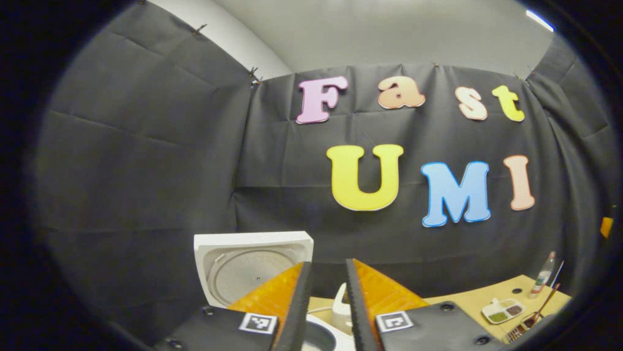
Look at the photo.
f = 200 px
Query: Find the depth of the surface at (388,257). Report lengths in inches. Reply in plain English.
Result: The surface at (388,257) lies at roughly 28.1 inches from the camera.
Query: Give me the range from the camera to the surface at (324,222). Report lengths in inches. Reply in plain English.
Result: The surface at (324,222) appears at a camera distance of 33.2 inches.
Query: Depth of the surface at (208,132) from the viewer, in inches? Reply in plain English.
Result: In this image, the depth of the surface at (208,132) is roughly 35.5 inches.
